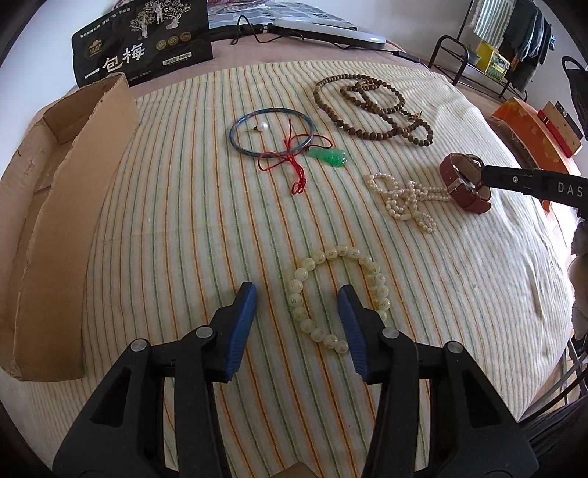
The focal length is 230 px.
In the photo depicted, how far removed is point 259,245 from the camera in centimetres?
13.1

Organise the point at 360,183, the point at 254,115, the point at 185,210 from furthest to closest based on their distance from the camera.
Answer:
the point at 254,115 > the point at 360,183 > the point at 185,210

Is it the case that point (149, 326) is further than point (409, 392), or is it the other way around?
point (149, 326)

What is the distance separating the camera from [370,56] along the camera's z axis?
30.8 centimetres

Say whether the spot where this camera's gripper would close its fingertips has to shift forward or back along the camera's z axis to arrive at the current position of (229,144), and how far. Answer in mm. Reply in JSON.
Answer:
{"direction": "forward", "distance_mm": 35}

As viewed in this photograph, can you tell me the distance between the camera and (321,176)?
0.157 meters

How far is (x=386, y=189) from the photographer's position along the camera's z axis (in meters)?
0.160

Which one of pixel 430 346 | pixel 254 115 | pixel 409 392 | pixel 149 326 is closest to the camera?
pixel 409 392

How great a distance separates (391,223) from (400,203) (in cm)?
2.1

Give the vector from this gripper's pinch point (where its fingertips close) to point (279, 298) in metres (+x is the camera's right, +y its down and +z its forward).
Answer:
(-0.008, 0.001, -0.012)

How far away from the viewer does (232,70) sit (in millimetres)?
225

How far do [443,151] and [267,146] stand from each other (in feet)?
0.588

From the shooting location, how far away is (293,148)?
0.533 ft

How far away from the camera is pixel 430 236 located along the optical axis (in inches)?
5.67

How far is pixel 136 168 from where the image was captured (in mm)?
150

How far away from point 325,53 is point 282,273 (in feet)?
1.203

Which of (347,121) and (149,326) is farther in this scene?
(347,121)

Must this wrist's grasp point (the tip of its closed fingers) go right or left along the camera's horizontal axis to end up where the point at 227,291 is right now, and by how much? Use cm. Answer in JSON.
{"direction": "left", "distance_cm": 3.7}

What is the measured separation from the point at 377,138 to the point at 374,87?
0.105m

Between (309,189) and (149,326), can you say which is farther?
(309,189)

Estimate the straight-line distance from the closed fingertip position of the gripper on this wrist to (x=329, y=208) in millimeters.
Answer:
57

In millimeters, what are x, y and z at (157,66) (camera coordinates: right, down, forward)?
(-209, -252, 228)

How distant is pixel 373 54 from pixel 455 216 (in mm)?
369

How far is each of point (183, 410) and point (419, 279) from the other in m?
0.142

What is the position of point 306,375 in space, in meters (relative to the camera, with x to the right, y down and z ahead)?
(0.006, 0.074, 0.101)

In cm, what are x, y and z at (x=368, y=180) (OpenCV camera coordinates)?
(5.5, -3.9, 16.1)

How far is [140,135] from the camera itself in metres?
0.169
